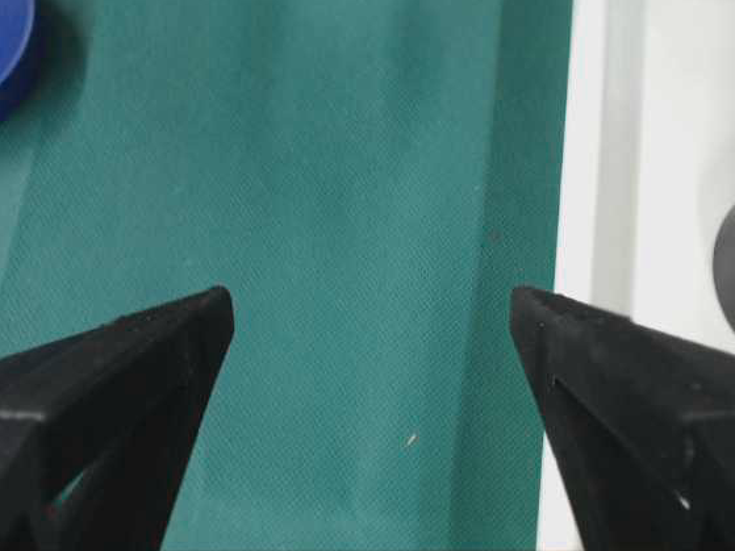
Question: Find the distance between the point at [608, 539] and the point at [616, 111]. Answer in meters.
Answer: about 0.207 meters

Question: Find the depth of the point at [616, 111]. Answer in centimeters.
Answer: about 29.2 centimeters

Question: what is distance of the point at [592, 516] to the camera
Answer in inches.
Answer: about 4.7 inches

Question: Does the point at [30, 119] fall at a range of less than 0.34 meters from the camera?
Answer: yes

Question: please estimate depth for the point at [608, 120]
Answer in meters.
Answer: about 0.291 meters

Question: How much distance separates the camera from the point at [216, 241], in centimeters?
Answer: about 26.1 centimeters

